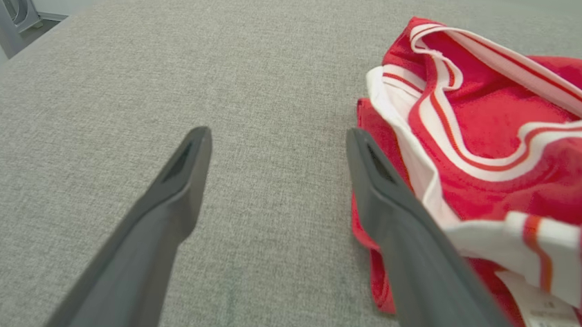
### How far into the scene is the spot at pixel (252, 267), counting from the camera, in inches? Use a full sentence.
Measured from the camera, the spot at pixel (252, 267) is 6.2 inches away.

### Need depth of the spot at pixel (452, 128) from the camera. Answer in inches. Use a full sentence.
The distance from the camera to the spot at pixel (452, 128) is 7.0 inches.

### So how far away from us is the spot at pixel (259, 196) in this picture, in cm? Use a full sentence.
The spot at pixel (259, 196) is at a depth of 17.8 centimeters.

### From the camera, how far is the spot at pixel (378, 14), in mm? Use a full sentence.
The camera is separated from the spot at pixel (378, 14) by 312 millimeters.

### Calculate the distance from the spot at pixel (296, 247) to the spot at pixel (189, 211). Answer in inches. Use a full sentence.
The straight-line distance between the spot at pixel (296, 247) and the spot at pixel (189, 211) is 3.5 inches.

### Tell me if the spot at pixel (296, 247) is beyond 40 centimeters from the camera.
no

